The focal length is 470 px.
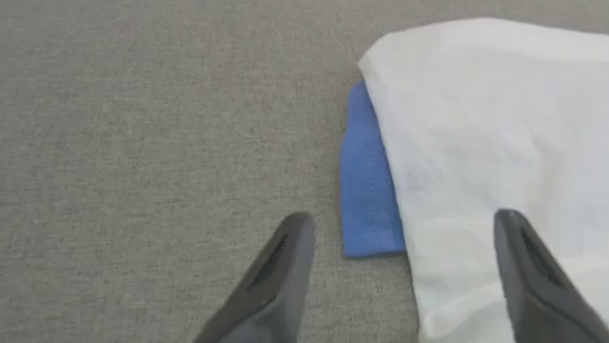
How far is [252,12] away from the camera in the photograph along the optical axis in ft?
1.002

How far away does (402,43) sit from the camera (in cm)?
23.2

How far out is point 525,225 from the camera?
0.091m

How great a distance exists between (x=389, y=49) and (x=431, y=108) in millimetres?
48

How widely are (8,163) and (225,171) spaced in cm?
8.9

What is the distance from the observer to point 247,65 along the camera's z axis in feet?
0.852

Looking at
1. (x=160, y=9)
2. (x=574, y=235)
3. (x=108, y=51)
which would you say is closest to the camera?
(x=574, y=235)

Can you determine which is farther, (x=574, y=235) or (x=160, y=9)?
(x=160, y=9)

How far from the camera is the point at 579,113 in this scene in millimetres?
188

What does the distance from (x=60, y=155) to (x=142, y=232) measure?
0.059 metres

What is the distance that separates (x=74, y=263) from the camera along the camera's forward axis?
17.8 cm

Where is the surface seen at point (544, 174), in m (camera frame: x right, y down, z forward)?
(0.095, 0.001, 0.172)

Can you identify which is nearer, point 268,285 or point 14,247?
point 268,285

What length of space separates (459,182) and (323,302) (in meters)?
0.070

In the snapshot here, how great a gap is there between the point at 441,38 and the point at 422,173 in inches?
3.56

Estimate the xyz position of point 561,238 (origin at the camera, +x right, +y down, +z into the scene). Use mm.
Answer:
(93, 24, 155)

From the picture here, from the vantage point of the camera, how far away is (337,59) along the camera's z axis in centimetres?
26.4

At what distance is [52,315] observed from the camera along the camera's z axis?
0.165 metres

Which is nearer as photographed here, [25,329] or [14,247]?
[25,329]

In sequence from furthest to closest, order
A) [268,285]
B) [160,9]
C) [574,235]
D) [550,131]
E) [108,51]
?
[160,9]
[108,51]
[550,131]
[574,235]
[268,285]

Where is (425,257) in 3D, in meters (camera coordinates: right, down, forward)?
(0.044, 0.031, 0.163)

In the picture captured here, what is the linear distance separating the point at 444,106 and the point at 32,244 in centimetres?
16.8

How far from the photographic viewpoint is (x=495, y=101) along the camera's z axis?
0.194 metres
